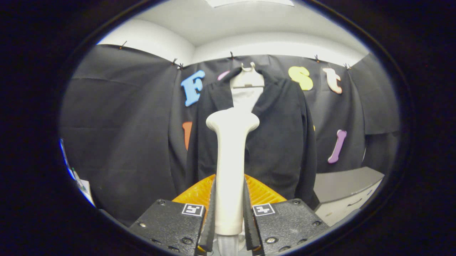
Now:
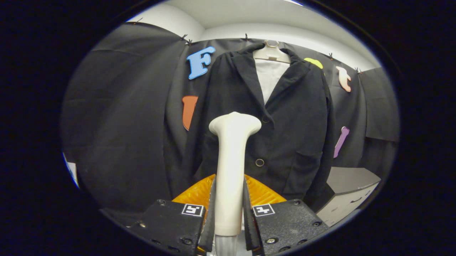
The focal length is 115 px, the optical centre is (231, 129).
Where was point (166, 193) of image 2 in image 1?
hidden
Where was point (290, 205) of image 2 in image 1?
on the gripper
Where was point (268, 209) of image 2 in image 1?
on the gripper
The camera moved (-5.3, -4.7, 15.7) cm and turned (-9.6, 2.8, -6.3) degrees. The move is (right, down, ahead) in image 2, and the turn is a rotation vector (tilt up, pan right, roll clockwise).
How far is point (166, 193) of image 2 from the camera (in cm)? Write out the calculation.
Same point in image 1: hidden, so can't triangulate
Depth by eye ≈ 67.3 cm
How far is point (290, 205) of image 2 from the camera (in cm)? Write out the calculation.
Same point in image 1: it moves with the camera, so can't triangulate
Depth by eye ≈ 5.9 cm
